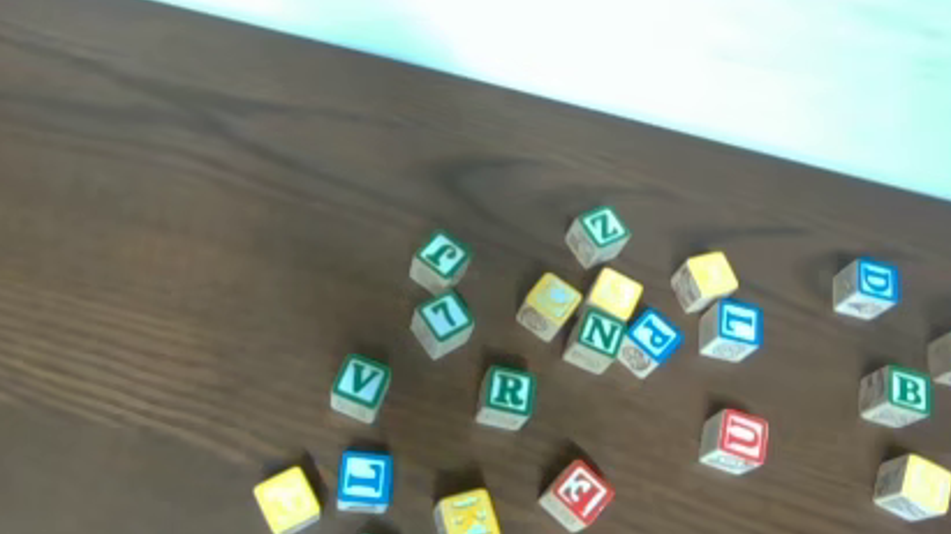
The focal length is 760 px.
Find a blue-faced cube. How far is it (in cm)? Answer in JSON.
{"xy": [864, 290], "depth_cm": 53.4}
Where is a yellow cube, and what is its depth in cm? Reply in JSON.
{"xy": [283, 495], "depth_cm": 43.8}
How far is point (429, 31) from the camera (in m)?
0.590
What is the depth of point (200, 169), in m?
0.561
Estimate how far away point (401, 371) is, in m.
0.509
